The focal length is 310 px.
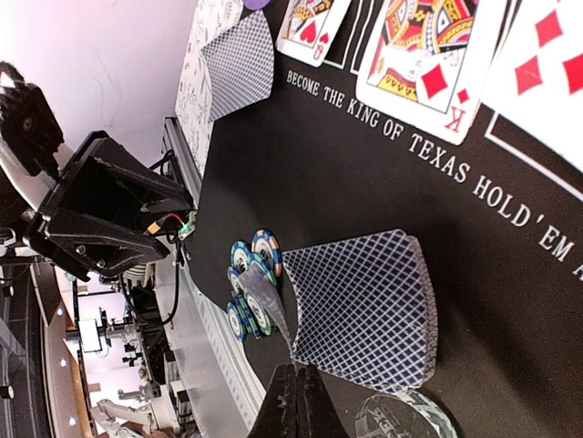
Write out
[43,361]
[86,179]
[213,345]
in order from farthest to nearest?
[43,361], [213,345], [86,179]

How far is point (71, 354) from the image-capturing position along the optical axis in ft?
10.255

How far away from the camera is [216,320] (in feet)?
1.108

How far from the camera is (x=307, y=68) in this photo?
0.552ft

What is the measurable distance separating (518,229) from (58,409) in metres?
4.359

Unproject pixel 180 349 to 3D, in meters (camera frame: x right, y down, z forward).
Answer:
(-0.242, 0.285, 0.597)

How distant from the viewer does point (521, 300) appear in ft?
0.268

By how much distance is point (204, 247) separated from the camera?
31.4 cm

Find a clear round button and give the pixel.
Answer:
(401, 422)

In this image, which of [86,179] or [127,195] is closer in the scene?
[86,179]

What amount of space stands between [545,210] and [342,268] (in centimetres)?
8.8

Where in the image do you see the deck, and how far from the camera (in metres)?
(364, 310), 0.125 metres

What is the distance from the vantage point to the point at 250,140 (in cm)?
23.2

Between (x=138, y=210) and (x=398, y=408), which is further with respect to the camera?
(x=138, y=210)

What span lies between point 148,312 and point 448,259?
3.712 m

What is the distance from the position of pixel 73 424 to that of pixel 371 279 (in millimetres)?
4175

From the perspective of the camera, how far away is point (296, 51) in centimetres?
15.7

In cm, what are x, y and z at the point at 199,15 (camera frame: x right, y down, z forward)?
(-13.0, -28.0, 35.8)

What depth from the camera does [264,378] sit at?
0.245 meters
